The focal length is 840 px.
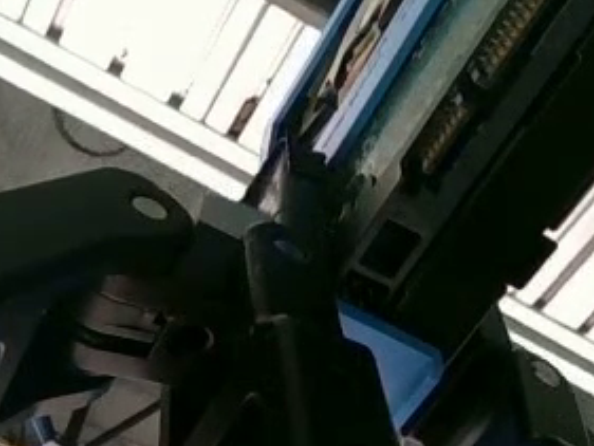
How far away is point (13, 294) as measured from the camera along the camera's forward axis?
0.09 metres

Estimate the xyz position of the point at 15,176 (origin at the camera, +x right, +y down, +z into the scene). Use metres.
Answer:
(-0.491, -0.079, 1.488)

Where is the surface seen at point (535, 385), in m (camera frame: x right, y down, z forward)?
(0.035, 0.024, 0.119)

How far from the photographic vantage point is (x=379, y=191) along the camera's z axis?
0.13 metres

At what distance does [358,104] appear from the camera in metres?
0.16

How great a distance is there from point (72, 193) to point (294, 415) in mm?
43

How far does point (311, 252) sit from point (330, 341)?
2.5 cm

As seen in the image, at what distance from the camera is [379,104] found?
0.15 metres

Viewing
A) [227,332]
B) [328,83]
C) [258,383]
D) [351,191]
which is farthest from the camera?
[328,83]

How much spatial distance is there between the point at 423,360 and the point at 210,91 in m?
0.41

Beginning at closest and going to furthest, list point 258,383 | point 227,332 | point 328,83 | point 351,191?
1. point 258,383
2. point 227,332
3. point 351,191
4. point 328,83

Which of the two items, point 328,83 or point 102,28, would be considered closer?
point 328,83

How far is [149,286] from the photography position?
0.343ft

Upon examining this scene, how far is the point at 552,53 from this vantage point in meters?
0.11

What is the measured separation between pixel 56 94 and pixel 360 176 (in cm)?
41.9

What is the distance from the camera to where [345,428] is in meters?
0.08

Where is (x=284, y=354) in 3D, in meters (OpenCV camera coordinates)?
(-0.001, 0.014, 0.091)

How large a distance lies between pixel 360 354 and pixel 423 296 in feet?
0.10

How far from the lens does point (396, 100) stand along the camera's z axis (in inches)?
5.60

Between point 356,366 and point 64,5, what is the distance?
0.46 metres

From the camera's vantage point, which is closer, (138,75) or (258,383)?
(258,383)

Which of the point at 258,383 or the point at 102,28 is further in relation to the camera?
the point at 102,28

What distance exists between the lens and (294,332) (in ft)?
0.31
